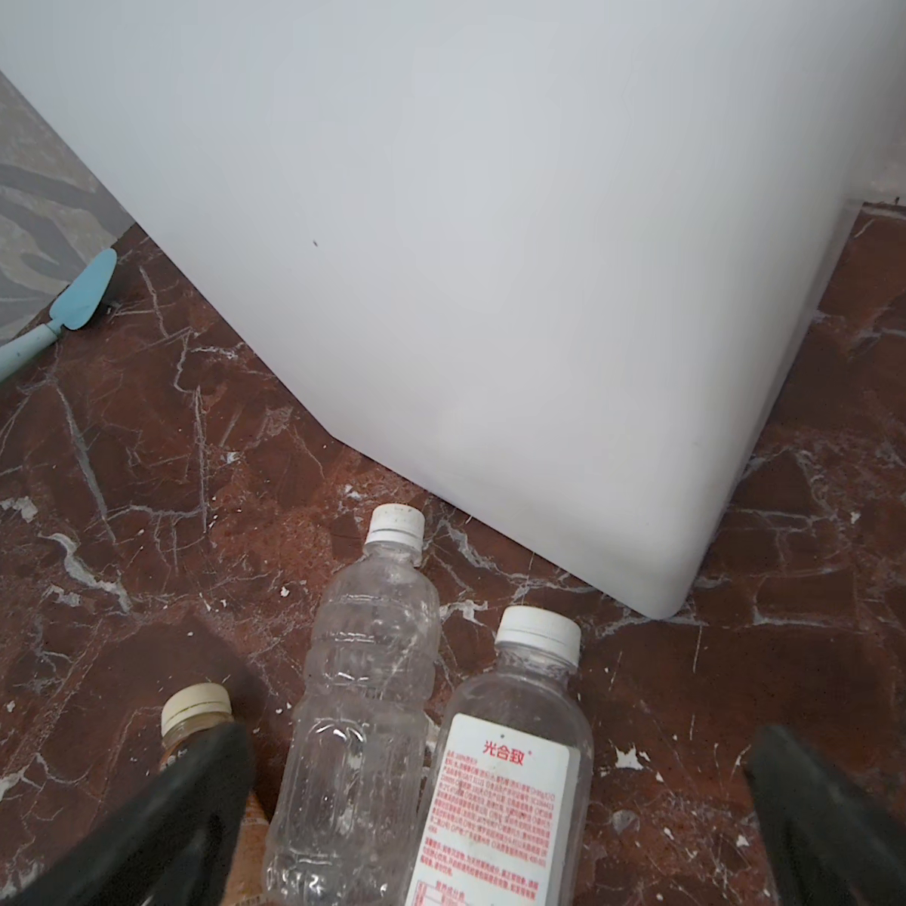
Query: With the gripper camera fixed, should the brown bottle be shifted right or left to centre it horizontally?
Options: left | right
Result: right
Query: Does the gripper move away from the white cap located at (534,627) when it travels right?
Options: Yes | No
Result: No
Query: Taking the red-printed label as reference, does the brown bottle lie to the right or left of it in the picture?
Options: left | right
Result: left
